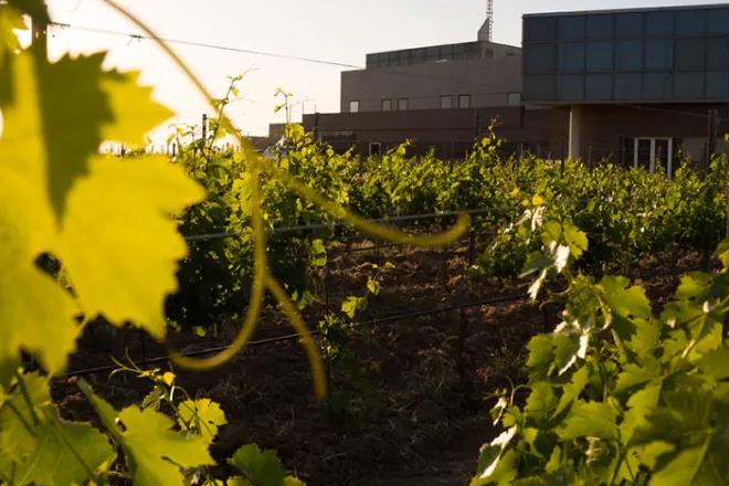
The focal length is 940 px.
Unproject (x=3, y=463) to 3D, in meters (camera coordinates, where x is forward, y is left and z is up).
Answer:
(0.93, 0.34, -0.21)

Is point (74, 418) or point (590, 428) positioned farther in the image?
point (74, 418)

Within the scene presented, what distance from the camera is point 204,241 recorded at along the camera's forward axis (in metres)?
6.25

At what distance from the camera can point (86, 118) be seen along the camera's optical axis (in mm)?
452

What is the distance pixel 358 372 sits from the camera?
6390 mm

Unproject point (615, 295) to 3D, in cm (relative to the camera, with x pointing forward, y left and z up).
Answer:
(201, -54, -11)

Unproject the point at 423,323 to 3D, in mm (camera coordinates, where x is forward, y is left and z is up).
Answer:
(8280, -520, -697)

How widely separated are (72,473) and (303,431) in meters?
4.95

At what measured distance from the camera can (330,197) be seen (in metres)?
8.85

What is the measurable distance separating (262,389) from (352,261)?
4.81 meters

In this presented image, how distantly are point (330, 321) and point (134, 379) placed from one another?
1437 millimetres

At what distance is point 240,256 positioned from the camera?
676cm

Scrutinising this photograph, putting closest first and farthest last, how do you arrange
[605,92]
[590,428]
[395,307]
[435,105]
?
[590,428] < [395,307] < [605,92] < [435,105]

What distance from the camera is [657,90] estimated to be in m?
31.7

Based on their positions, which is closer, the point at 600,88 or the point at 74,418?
the point at 74,418

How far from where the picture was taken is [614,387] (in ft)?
5.80

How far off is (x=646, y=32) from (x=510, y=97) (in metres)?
8.47

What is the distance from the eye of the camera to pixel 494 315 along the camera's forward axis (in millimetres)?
8660

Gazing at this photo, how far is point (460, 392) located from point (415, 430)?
704mm

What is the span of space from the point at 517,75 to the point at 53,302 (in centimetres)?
4011

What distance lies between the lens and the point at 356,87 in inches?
1795

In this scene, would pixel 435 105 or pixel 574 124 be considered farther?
pixel 435 105

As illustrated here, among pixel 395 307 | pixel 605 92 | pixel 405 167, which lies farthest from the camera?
pixel 605 92
